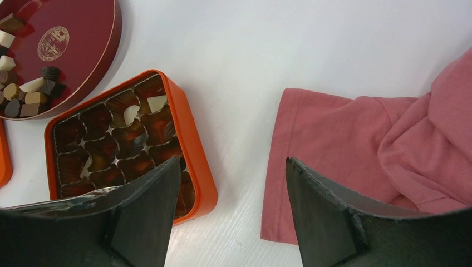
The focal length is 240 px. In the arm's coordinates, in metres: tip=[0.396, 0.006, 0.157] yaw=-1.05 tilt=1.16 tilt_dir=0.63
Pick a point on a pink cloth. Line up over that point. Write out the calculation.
Pink cloth: at (386, 144)
Going straight down, the gripper lands at: (261, 178)
Gap right in the image ~ 0.130 m
Gap up in the image ~ 0.029 m
Image right, in the arm's axes = (cos(yaw), sin(yaw)) = (cos(-1.05), sin(-1.05)) = (0.498, -0.867)
Image up, in the arm's axes = (-sin(yaw), cos(yaw)) = (0.867, 0.498)
Move = gap right * image right + gap up * image up = 0.130 * (0.498, -0.867) + 0.029 * (0.867, 0.498) = (0.090, -0.098) m
New position = tip + move = (0.396, 0.006) + (0.090, -0.098) = (0.486, -0.092) m
Distance to move = sqrt(0.090**2 + (-0.098)**2) = 0.133 m
Lined up before moving (within 0.02 m)? 0.133 >= 0.02, so no
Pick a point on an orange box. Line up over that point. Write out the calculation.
Orange box: at (75, 141)
Going straight down, the gripper lands at: (261, 178)
Gap right in the image ~ -0.248 m
Gap up in the image ~ 0.051 m
Image right, in the arm's axes = (cos(yaw), sin(yaw)) = (cos(-1.05), sin(-1.05)) = (0.498, -0.867)
Image up, in the arm's axes = (-sin(yaw), cos(yaw)) = (0.867, 0.498)
Move = gap right * image right + gap up * image up = -0.248 * (0.498, -0.867) + 0.051 * (0.867, 0.498) = (-0.079, 0.240) m
New position = tip + move = (0.396, 0.006) + (-0.079, 0.240) = (0.317, 0.246) m
Distance to move = sqrt((-0.079)**2 + 0.240**2) = 0.253 m
Lined up before moving (within 0.02 m)? 0.253 >= 0.02, so no
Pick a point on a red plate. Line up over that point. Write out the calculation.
Red plate: at (68, 38)
Going straight down, the gripper lands at: (261, 178)
Gap right in the image ~ -0.338 m
Gap up in the image ~ 0.250 m
Image right, in the arm's axes = (cos(yaw), sin(yaw)) = (cos(-1.05), sin(-1.05)) = (0.498, -0.867)
Image up, in the arm's axes = (-sin(yaw), cos(yaw)) = (0.867, 0.498)
Move = gap right * image right + gap up * image up = -0.338 * (0.498, -0.867) + 0.250 * (0.867, 0.498) = (0.048, 0.418) m
New position = tip + move = (0.396, 0.006) + (0.048, 0.418) = (0.444, 0.424) m
Distance to move = sqrt(0.048**2 + 0.418**2) = 0.421 m
Lined up before moving (within 0.02 m)? 0.421 >= 0.02, so no
